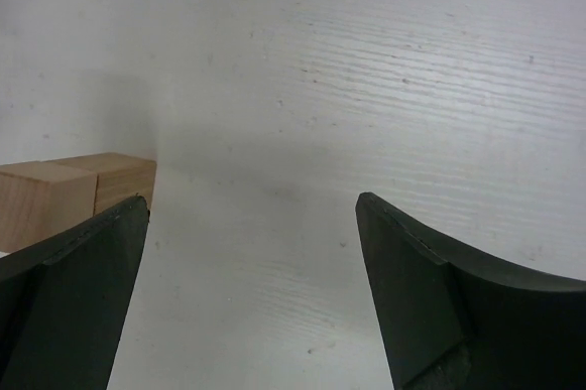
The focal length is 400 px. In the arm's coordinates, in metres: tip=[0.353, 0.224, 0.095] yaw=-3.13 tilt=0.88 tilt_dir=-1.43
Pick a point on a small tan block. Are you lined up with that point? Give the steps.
Small tan block: at (28, 203)
Where the gripper would land, going straight down: (275, 186)
Offset right in the image: about -0.076 m
Offset up in the image: about 0.002 m
Image right, in the arm's axes = (cos(yaw), sin(yaw)) = (cos(-3.13), sin(-3.13)) = (-1.000, -0.012)
Image up, in the arm's axes = (-sin(yaw), cos(yaw)) = (0.012, -1.000)
Move = offset right * image right + offset up * image up = -0.076 * (-1.000, -0.012) + 0.002 * (0.012, -1.000) = (0.076, -0.001) m
New position = tip + move = (0.353, 0.224) + (0.076, -0.001) = (0.429, 0.223) m
Length of the move = sqrt(0.076^2 + (-0.001)^2) = 0.076 m
Lined up (within 0.02 m)? 0.076 >= 0.02, so no
